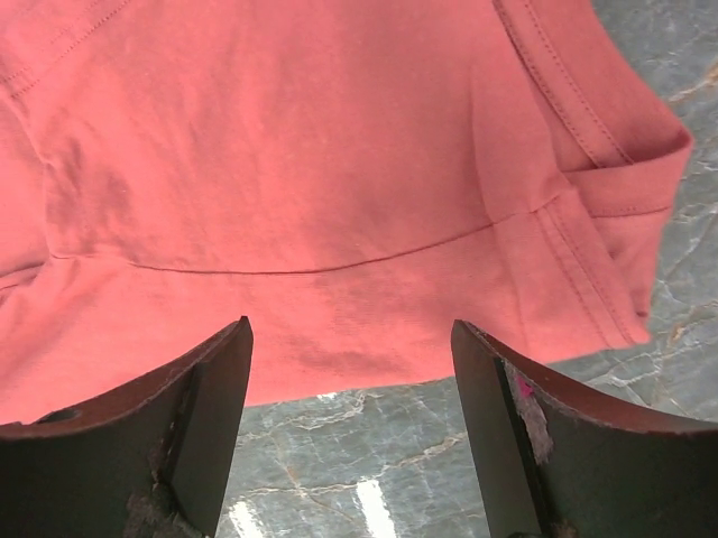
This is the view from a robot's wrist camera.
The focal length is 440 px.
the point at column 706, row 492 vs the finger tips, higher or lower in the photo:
lower
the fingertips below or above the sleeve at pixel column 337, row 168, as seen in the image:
below
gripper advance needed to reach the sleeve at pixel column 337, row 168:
7 centimeters
